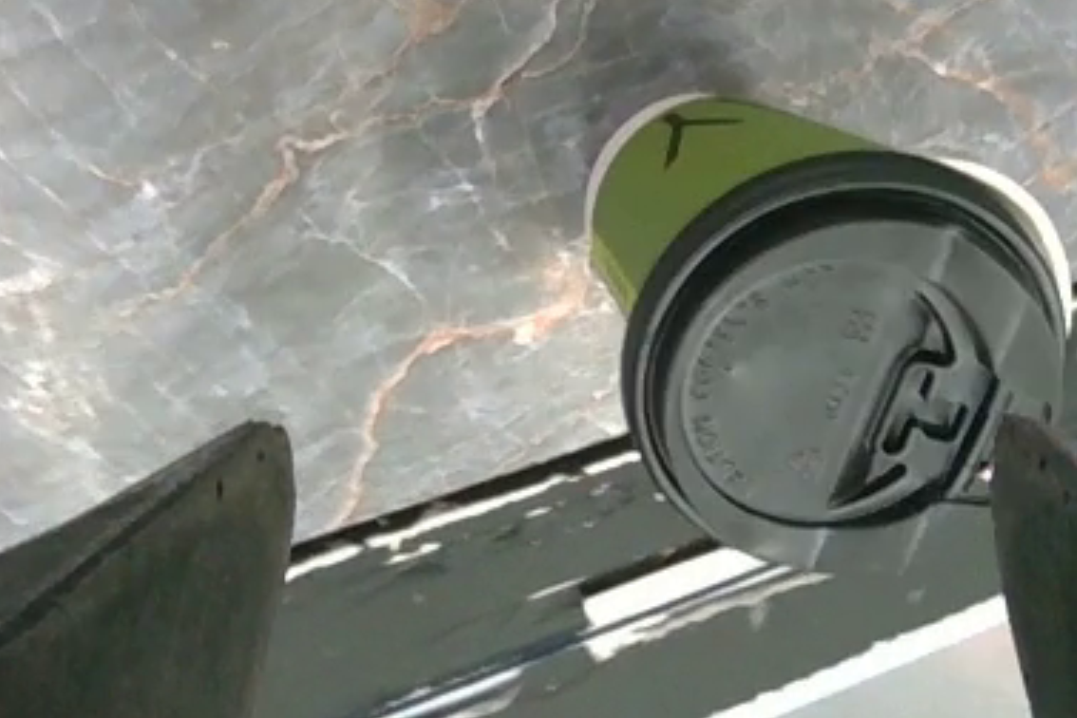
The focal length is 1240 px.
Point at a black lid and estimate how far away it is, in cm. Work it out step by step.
Pixel: (847, 314)
Opposite edges: (664, 491), (1021, 227)
Size in the image = sqrt((1021 - 664)^2 + (491 - 227)^2) = 444 px
True size: about 8.6 cm
Depth = focal length * true size / size in the image = 1240 * 8.6 / 444 = 24.0 cm
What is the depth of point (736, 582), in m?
0.407
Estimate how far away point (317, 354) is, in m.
0.324
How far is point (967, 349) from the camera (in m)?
0.238
